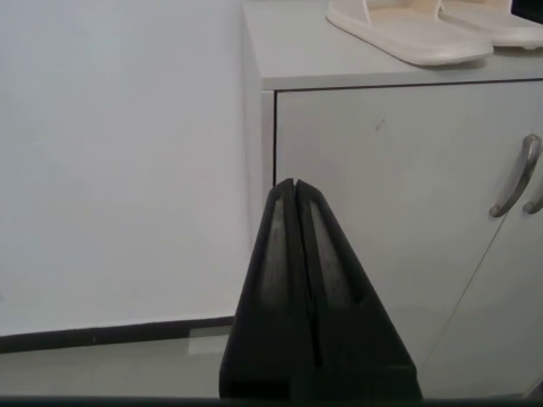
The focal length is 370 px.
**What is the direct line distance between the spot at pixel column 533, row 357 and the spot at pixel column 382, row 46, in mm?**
600 mm

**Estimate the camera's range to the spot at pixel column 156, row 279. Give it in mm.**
751 mm

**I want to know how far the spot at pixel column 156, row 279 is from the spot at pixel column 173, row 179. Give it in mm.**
252 mm

